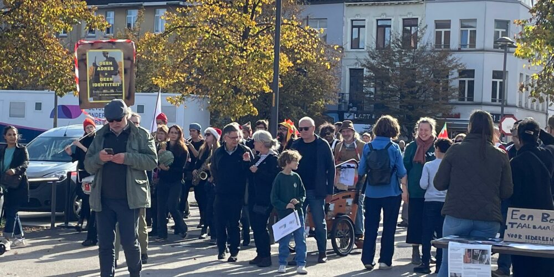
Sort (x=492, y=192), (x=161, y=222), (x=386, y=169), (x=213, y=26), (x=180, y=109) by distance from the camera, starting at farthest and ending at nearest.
1. (x=180, y=109)
2. (x=213, y=26)
3. (x=161, y=222)
4. (x=386, y=169)
5. (x=492, y=192)

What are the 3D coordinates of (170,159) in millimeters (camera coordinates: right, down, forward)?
(-1512, 304, 11453)

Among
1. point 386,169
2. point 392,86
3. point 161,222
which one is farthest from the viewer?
point 392,86

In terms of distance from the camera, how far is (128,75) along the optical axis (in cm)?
1263

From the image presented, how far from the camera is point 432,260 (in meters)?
10.9

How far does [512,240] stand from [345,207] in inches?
187

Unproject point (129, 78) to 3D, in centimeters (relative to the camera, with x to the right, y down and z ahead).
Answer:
(-231, -94, 1258)

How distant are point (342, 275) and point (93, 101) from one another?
5092 mm

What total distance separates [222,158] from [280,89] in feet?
101

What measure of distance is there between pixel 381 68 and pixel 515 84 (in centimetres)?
928

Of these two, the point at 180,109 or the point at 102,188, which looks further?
the point at 180,109

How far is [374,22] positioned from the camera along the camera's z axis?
164 ft

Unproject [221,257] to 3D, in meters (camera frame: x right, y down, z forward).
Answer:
(-0.75, 1.61, 10.87)

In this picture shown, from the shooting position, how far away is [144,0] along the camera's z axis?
5300 cm

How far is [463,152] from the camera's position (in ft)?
23.4

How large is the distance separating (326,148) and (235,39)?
39.4 ft

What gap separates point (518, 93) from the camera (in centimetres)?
4844

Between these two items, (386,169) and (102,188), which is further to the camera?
(386,169)

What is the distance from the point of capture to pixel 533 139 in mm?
7957

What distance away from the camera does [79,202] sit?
14.4 m

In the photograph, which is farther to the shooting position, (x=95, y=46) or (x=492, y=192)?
(x=95, y=46)

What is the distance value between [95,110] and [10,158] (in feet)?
62.1

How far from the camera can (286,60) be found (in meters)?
22.1
